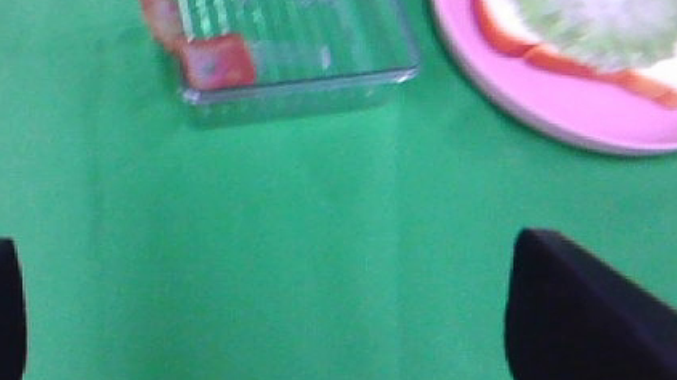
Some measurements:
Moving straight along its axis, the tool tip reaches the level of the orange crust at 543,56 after 352 millimeters.
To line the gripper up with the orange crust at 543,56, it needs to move 175 millimeters right.
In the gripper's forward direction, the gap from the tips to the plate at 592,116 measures 335 millimeters.
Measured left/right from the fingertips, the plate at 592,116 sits 203 millimeters right.
